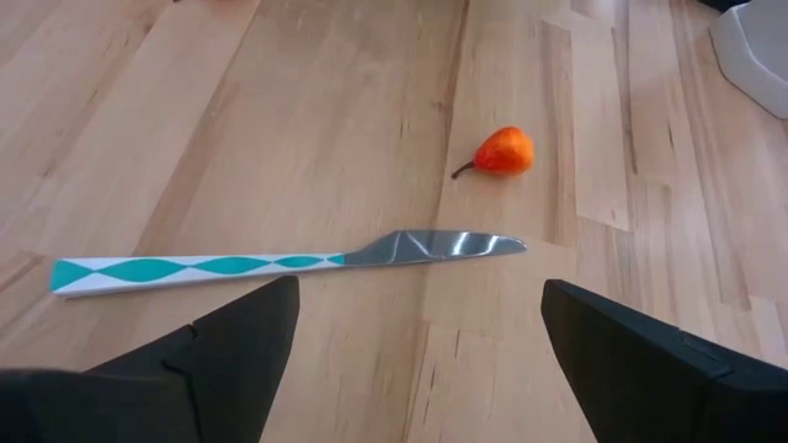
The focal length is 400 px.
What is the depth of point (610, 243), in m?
0.26
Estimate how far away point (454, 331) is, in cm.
20.7
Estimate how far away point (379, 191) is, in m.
0.23
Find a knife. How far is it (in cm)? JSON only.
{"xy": [102, 275], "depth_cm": 16.3}
